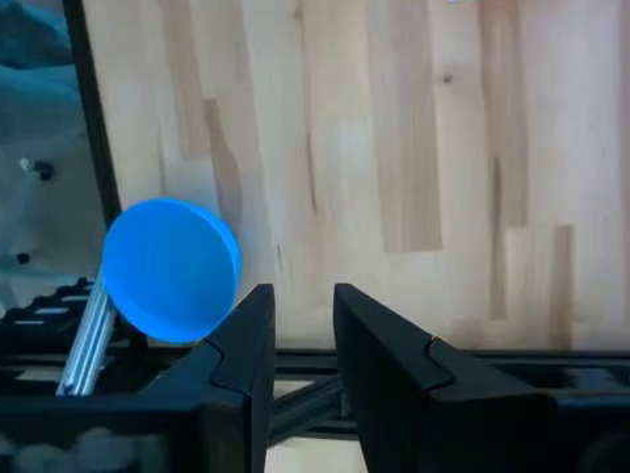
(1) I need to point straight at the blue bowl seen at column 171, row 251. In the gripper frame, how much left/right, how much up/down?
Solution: left 98 millimetres / down 87 millimetres
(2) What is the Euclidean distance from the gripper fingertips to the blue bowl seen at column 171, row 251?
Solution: roughly 276 millimetres
